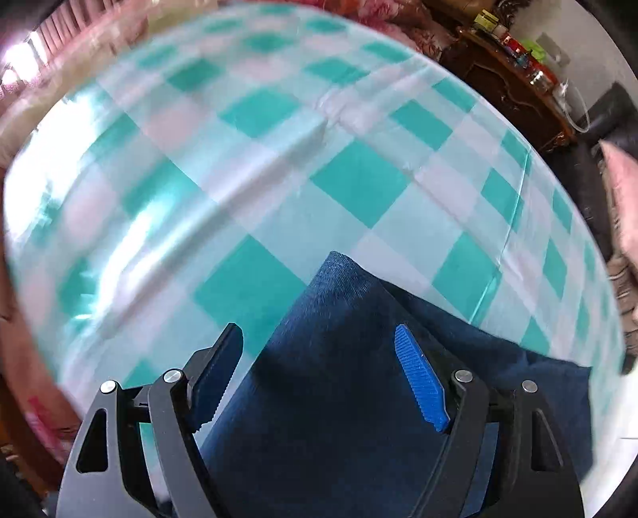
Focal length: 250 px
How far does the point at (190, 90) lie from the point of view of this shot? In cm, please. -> 17.3 cm
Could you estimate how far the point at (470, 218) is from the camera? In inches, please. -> 6.8 in
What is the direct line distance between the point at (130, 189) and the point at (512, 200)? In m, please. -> 0.349 m
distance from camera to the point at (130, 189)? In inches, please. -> 5.6 in
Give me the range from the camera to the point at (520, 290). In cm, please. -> 16.6 cm
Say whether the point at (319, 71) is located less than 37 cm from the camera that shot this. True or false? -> True
